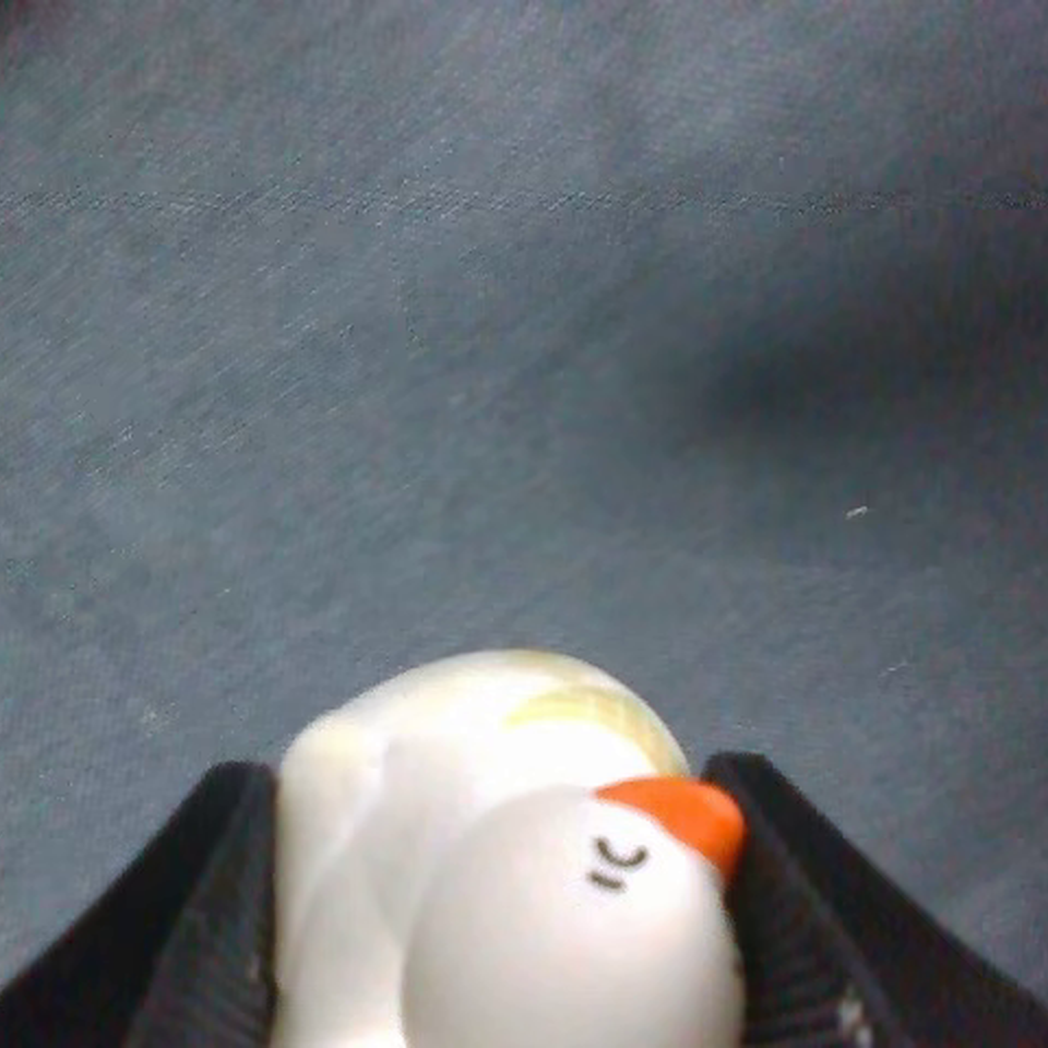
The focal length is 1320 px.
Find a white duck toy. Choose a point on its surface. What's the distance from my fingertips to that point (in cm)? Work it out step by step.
Where the fingertips would meet: pixel (472, 855), depth ≈ 12.4 cm
White duck toy: pixel (503, 852), depth ≈ 10.1 cm
Ahead = object depth - fingertip depth = 10.1 - 12.4 = -2.3 cm
Right of the fingertips ≈ 0.2 cm
Down from the fingertips ≈ -0.6 cm
Straight-line distance = √(ahead² + right² + down²) = √((-2.3)² + 0.2² + (-0.6)²) = 2.4 cm
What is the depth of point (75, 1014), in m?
0.081
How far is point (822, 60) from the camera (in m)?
0.275
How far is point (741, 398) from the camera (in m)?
0.295
